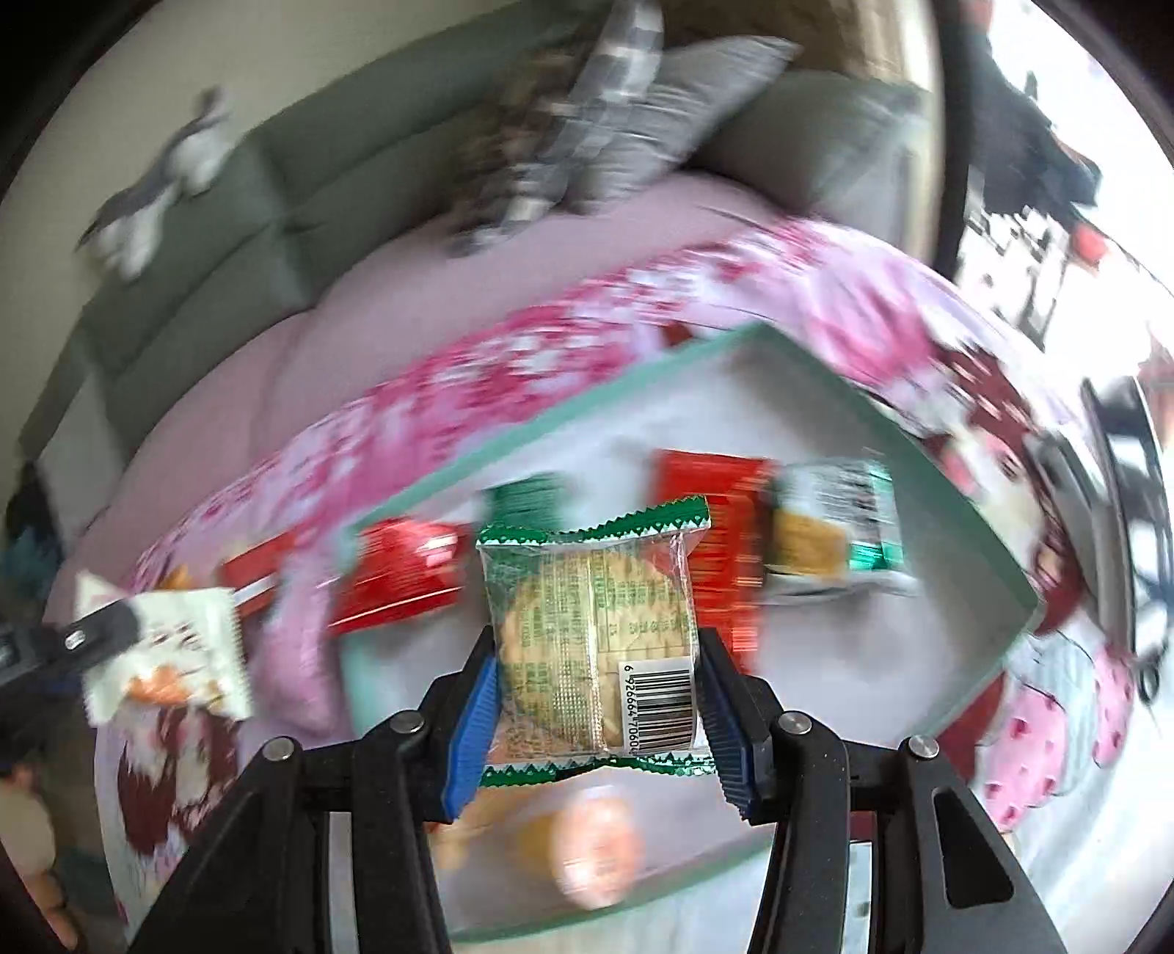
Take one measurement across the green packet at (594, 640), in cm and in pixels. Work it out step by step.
True size ≈ 4.9 cm
Edges: (497, 643), (696, 638)
Apparent size = √((696 - 497)² + (643 - 638)²) = 199 px
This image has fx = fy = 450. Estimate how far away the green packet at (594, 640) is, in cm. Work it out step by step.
Depth = focal length × true size / apparent size = 450 × 4.9 / 199 = 11.1 cm
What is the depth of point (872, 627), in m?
0.166
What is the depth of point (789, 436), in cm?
23.0
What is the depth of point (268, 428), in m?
0.447
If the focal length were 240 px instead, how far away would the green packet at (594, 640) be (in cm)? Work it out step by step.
Depth = focal length × true size / apparent size = 240 × 4.9 / 199 = 5.9 cm
